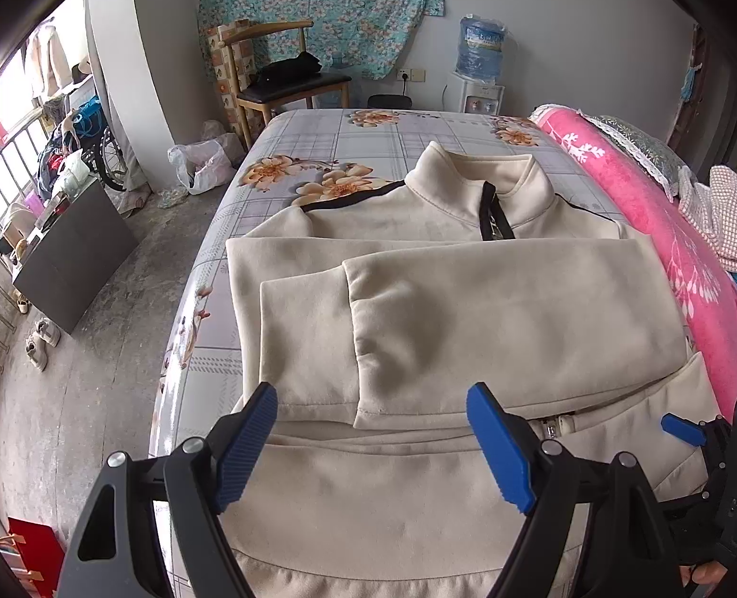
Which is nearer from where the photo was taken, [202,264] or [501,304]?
[501,304]

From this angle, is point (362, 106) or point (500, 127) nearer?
point (500, 127)

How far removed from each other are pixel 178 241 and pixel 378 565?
1257mm

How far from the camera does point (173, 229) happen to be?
106.4 cm

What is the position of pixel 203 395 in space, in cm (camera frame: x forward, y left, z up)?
(19.4, 13.0, -7.4)

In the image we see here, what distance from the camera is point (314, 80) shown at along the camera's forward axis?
0.936m

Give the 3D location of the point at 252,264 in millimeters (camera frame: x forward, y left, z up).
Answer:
(243, 102, 31)

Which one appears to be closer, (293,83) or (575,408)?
(575,408)

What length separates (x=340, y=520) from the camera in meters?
0.141

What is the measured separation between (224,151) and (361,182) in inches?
47.92

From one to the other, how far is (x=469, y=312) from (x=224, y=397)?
7.99 inches

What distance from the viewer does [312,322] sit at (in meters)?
0.208

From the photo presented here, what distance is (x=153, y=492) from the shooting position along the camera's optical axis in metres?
0.053

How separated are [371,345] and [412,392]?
0.138 ft

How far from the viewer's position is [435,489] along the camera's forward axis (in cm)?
14.9

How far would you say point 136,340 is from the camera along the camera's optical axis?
2.502 ft

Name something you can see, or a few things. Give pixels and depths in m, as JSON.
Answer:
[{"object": "wooden chair", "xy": [282, 93], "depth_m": 0.868}, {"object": "flowered bedsheet", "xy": [321, 136], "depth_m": 0.438}, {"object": "collar", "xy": [478, 184], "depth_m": 0.293}]

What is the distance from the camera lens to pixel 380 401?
172 millimetres
